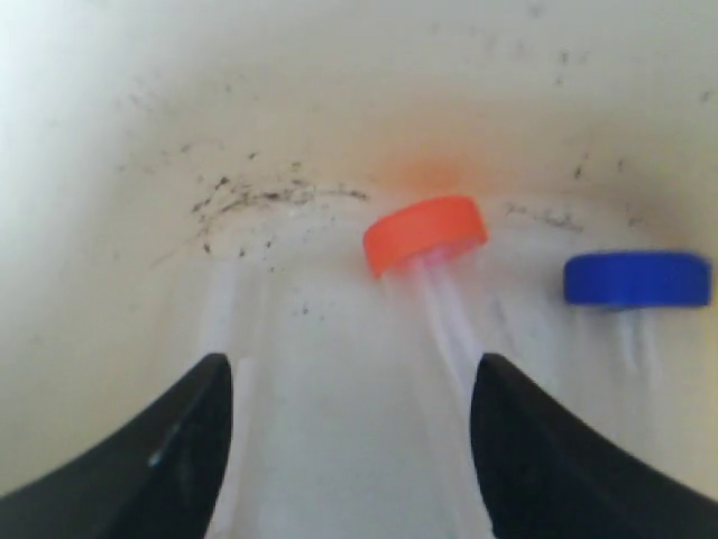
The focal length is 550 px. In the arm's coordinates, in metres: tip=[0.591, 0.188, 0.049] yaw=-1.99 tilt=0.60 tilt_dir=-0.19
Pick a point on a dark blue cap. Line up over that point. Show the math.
Dark blue cap: pixel (664, 286)
Where the gripper would land: (377, 387)
Offset right in the picture ≈ 0.075 m
Offset up in the picture ≈ 0.027 m
Picture right, in the arm's axes = (cos(yaw), sin(yaw)) = (cos(-1.99), sin(-1.99)) = (-0.407, -0.913)
Picture up, in the arm's axes = (-sin(yaw), cos(yaw)) = (0.913, -0.407)
Move = offset right * picture right + offset up * picture up = 0.075 * (-0.407, -0.913) + 0.027 * (0.913, -0.407) = (-0.006, -0.079) m
Goal = tip + move = (0.591, 0.188) + (-0.006, -0.079) = (0.585, 0.109) m
Distance to move = sqrt((-0.006)^2 + (-0.079)^2) = 0.079 m
Lined up before the move (within 0.02 m)? 0.079 >= 0.02, so no
